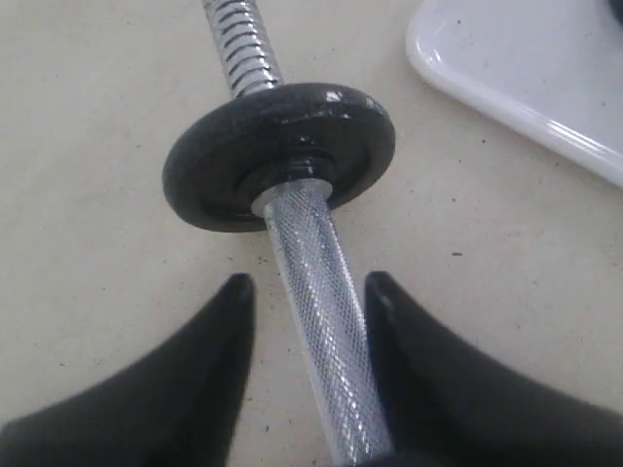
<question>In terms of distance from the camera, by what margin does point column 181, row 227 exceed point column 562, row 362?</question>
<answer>0.046 m</answer>
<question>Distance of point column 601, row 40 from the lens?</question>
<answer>0.245 m</answer>
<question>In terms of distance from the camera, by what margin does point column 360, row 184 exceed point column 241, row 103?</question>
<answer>0.045 m</answer>
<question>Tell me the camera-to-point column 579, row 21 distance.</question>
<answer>0.251 m</answer>
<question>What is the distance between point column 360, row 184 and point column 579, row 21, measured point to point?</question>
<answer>0.161 m</answer>
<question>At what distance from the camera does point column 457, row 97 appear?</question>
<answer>0.246 m</answer>
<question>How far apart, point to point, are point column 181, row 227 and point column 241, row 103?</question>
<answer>0.112 m</answer>
